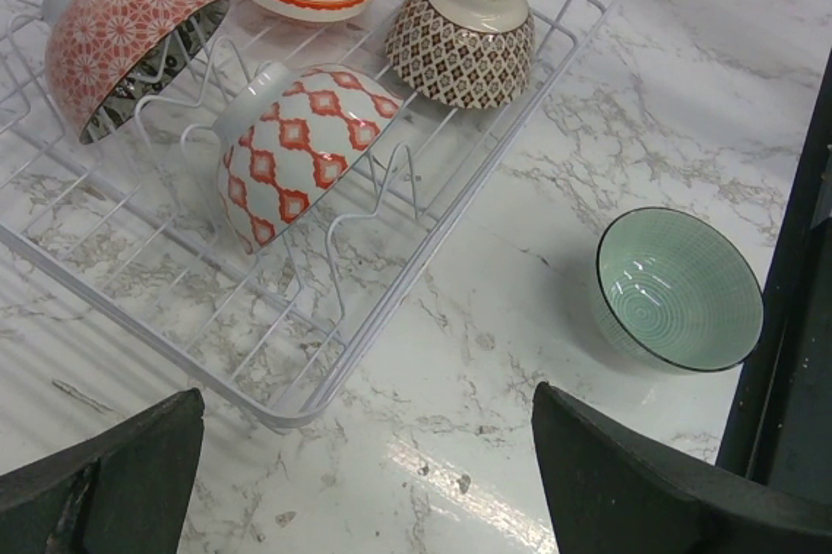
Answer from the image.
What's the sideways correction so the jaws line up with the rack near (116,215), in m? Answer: left 0.161 m
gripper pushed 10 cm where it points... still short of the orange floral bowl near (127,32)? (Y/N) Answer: Y
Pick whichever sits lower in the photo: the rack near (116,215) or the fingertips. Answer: the fingertips
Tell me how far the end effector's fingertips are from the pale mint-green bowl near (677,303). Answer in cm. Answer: 32.0 cm
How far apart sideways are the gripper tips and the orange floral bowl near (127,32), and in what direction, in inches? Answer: left 4.5 in
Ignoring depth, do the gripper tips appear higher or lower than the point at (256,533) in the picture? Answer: higher
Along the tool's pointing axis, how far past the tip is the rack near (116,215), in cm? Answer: 20.7 cm
